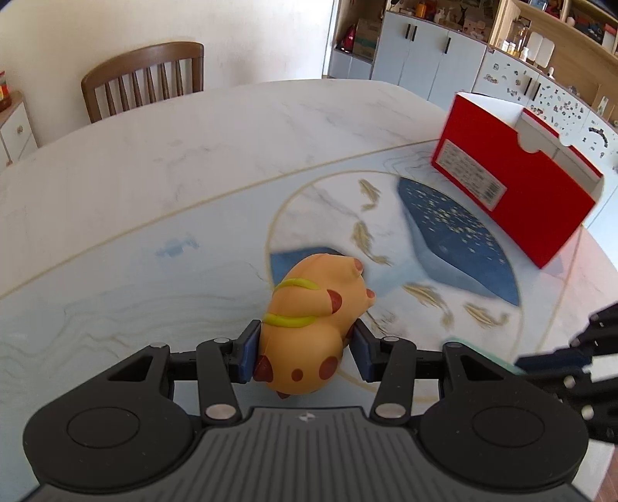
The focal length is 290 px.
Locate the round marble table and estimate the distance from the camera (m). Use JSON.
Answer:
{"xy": [154, 162], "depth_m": 0.285}

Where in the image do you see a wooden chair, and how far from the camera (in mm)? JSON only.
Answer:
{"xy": [143, 57], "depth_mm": 669}

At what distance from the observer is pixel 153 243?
215mm

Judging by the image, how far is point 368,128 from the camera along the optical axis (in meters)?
0.392

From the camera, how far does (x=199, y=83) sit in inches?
34.08

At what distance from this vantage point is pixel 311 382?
120mm

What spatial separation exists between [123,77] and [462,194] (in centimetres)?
103.1

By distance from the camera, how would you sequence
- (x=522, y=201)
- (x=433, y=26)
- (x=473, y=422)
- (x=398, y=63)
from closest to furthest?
(x=473, y=422) < (x=522, y=201) < (x=433, y=26) < (x=398, y=63)

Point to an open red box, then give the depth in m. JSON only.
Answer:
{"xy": [513, 185], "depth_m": 0.255}

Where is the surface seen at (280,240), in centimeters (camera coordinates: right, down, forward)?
(-2.1, -1.4, 23.2)

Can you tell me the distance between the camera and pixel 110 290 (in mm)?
182

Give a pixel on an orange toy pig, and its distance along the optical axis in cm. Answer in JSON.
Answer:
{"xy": [315, 324], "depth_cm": 12.6}

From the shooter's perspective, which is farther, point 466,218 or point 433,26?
point 433,26

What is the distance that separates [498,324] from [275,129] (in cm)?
33.8

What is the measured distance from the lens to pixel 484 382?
62 mm

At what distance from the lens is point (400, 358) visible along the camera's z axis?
8.8 centimetres

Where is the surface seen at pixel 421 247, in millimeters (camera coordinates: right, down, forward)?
(104, -9, 248)

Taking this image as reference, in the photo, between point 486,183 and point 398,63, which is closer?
point 486,183

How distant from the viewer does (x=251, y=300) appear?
196 millimetres

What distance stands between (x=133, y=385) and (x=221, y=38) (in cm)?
118.9

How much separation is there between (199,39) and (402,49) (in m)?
1.842
